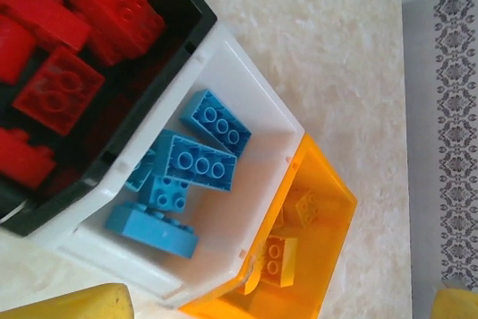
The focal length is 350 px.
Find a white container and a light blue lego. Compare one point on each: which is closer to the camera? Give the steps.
White container: at (226, 220), depth ~ 28.7 cm
Light blue lego: at (131, 220), depth ~ 24.6 cm
Depths: 24.6 < 28.7
Closer: light blue lego
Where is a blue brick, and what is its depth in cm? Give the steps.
Location: (183, 159)
Opposite edges: (156, 151), (234, 169)
Size in the image = sqrt((234 - 156)**2 + (169 - 151)**2) = 80 px
Physical size ~ 6.7 cm
Distance from the camera = focal length * physical size / size in the image = 350 * 6.7 / 80 = 29.3 cm
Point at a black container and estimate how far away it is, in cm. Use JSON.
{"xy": [135, 82], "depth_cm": 22.3}
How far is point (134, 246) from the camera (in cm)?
27.6
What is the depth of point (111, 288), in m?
0.086
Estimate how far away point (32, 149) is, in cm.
20.3
